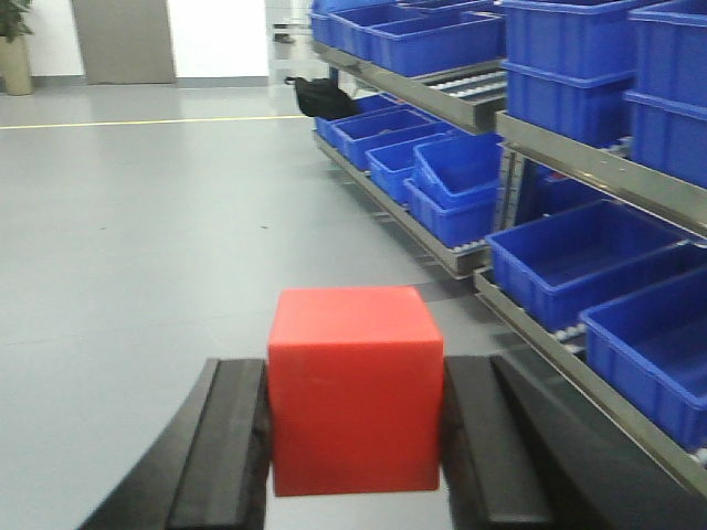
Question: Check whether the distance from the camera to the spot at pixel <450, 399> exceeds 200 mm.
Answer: No

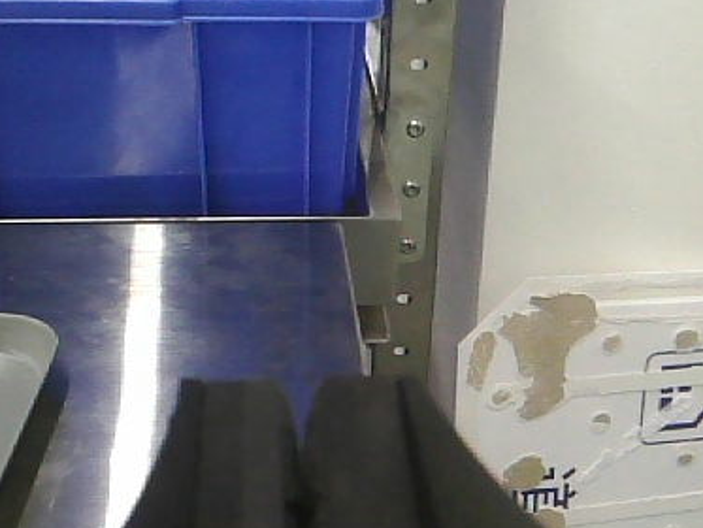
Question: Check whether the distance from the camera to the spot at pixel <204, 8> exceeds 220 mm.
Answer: Yes

